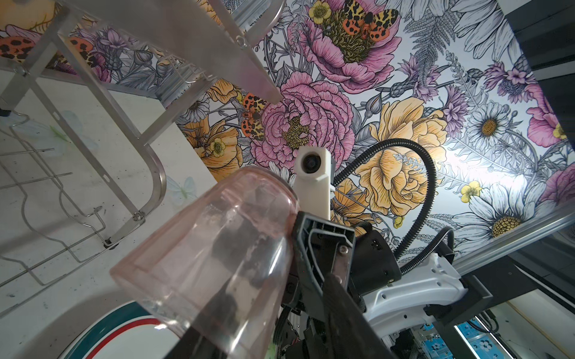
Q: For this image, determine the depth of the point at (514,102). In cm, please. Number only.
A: 58.8
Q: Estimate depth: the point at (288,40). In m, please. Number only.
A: 0.634
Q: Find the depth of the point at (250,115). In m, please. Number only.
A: 0.696
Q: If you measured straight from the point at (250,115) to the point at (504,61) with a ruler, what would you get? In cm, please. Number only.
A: 75.8
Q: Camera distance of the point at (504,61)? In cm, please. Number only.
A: 57.1
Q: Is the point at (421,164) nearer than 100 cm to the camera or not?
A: Yep
